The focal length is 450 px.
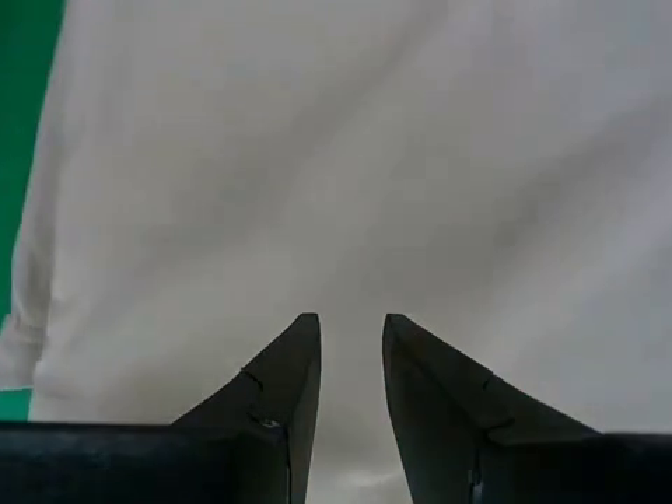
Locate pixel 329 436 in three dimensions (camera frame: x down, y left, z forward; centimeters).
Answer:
(6.6, 0.3, 16.3)

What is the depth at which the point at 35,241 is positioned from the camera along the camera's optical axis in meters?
0.17

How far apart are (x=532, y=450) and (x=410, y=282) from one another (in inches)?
4.34

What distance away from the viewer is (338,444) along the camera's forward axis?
163 mm

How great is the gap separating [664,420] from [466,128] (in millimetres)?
113

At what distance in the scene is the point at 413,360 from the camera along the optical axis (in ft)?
0.26

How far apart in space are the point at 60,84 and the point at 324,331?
0.438ft

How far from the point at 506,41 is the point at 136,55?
4.95 inches

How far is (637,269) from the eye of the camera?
0.15 meters

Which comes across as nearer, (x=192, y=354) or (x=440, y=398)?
(x=440, y=398)

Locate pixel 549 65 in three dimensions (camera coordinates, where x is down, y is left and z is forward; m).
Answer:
(-0.058, -0.066, 0.147)

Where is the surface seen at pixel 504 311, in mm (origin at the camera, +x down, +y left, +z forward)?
(20, -55, 154)

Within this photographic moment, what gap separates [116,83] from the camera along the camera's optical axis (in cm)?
15.9

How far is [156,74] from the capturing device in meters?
0.16

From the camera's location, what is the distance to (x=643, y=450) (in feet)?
0.12

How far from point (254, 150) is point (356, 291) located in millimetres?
61

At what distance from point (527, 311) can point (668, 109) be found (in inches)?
2.87

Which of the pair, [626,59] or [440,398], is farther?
[626,59]

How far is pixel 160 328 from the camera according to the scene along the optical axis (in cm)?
16.3

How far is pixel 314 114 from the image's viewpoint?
0.503 feet
